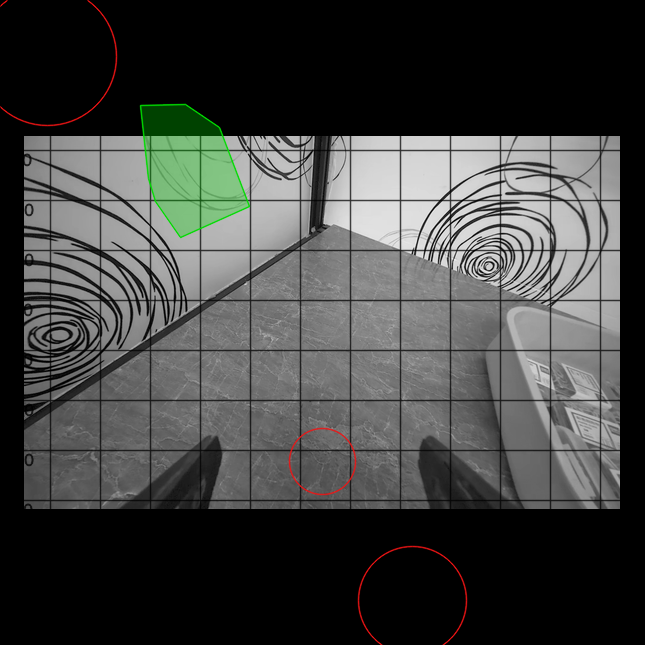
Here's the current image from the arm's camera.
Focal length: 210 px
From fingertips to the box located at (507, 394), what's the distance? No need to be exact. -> Roughly 25 cm.
